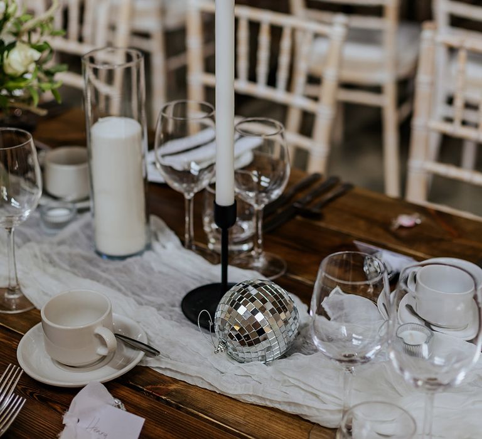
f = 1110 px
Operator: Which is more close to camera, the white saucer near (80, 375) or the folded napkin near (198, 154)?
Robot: the white saucer
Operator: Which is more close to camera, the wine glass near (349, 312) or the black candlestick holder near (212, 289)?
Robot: the wine glass
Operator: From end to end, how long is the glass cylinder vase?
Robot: 1.0 ft
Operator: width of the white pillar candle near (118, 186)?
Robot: 0.2 ft
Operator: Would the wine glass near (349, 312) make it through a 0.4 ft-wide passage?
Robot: yes
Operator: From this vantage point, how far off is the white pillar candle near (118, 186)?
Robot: 5.1 ft
